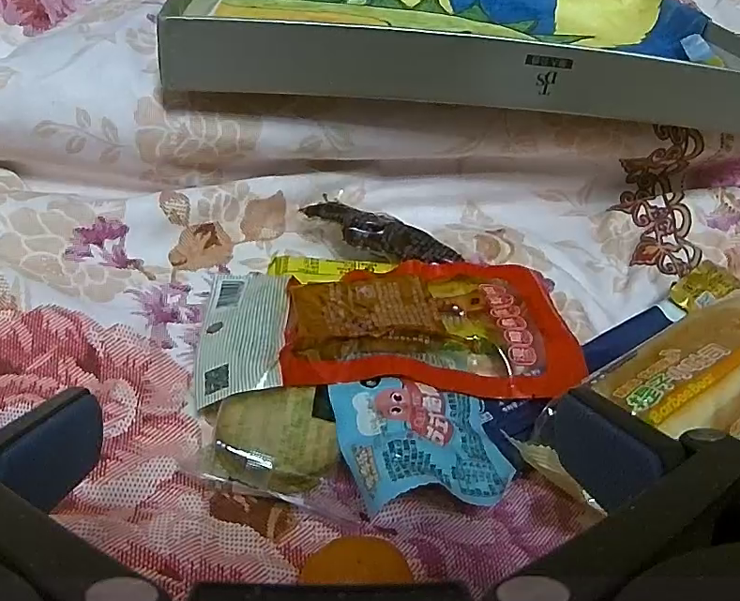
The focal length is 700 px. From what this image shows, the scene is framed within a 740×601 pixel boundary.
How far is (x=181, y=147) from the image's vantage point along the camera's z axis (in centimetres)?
34.1

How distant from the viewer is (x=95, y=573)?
64 mm

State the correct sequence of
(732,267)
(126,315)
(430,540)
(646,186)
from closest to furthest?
1. (430,540)
2. (126,315)
3. (732,267)
4. (646,186)

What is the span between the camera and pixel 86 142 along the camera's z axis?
335 mm

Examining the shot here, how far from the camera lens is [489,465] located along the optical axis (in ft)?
0.835

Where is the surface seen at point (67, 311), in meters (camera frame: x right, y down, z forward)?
(-0.129, 0.007, 0.280)

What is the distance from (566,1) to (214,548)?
49.3cm

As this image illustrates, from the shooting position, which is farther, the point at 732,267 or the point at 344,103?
the point at 732,267

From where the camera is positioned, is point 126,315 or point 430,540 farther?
point 126,315

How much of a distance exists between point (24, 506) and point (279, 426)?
0.179 meters

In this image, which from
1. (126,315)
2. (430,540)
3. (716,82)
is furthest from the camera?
(716,82)

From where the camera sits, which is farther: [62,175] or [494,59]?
[62,175]

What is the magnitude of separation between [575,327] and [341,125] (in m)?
0.156

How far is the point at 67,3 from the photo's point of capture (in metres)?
0.487

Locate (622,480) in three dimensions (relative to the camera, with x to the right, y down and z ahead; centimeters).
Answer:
(4.3, 3.1, 11.2)

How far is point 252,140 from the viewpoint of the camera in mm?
346

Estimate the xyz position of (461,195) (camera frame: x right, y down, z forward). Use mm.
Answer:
(54, -60, 403)

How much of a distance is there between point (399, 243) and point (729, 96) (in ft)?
0.638

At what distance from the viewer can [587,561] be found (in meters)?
0.069

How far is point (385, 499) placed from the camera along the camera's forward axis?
22.6cm

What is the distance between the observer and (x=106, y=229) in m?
0.328

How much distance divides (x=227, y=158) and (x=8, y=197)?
11.6 centimetres

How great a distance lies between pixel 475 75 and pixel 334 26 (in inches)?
2.77
